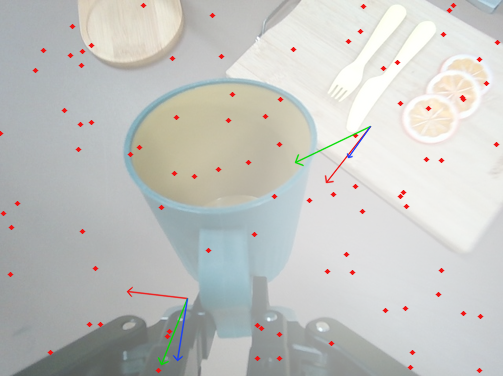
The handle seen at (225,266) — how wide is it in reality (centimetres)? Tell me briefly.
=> roughly 1.8 cm
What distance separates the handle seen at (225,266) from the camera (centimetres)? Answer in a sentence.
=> The handle seen at (225,266) sits about 10.8 cm away.
